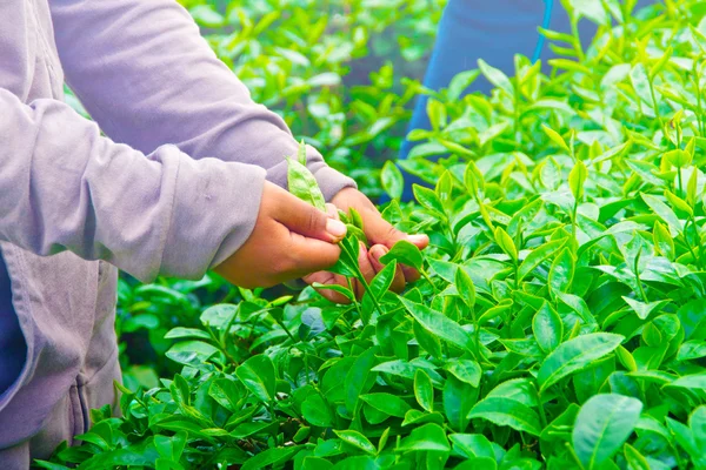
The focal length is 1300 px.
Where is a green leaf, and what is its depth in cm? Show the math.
Position in the image: (575, 356)
Opposite edges: (537, 377), (620, 335)
Size in the image = √((620 − 537)² + (377 − 335)²) = 93 px
Physical size ≈ 8.0 cm
Depth = focal length × physical size / size in the image = 1300 × 8.0 / 93 = 111.8 cm
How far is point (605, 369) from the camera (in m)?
1.147
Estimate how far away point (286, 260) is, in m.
1.321
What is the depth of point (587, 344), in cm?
111.9
